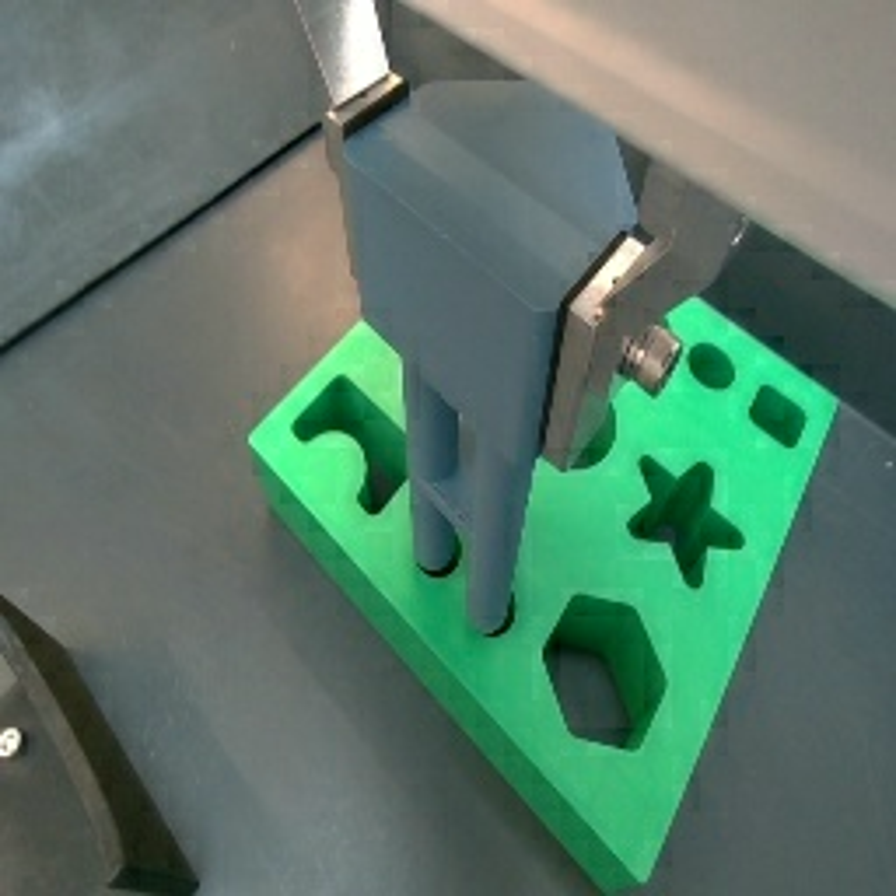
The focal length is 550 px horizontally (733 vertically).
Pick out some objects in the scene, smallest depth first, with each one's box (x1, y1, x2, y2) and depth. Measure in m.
1. black plastic part: [0, 595, 200, 896]; 0.197 m
2. green shape sorter board: [248, 298, 836, 892]; 0.259 m

